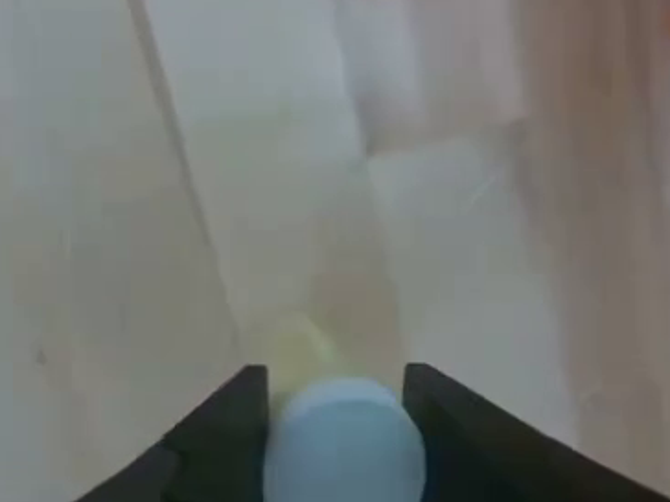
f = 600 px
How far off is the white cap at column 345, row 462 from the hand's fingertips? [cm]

2.1 cm

